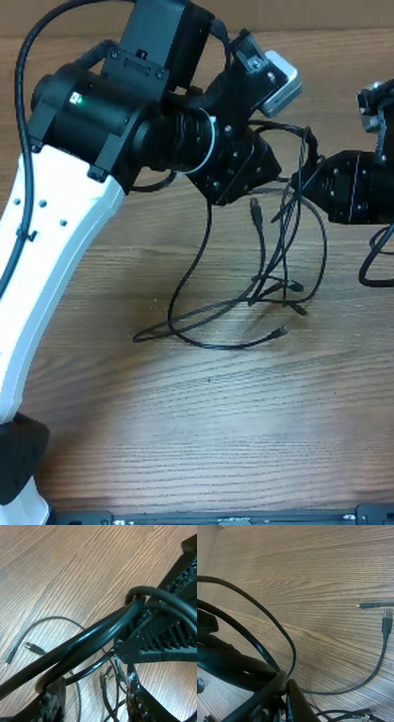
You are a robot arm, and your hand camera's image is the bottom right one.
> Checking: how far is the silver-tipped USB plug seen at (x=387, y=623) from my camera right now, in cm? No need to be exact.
32
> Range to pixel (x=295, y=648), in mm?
432
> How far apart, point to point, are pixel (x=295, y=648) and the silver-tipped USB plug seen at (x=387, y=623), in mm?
205
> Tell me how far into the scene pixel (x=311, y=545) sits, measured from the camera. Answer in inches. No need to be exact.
19
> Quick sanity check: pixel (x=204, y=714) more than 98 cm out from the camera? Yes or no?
No
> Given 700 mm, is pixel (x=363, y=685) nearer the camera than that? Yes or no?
Yes
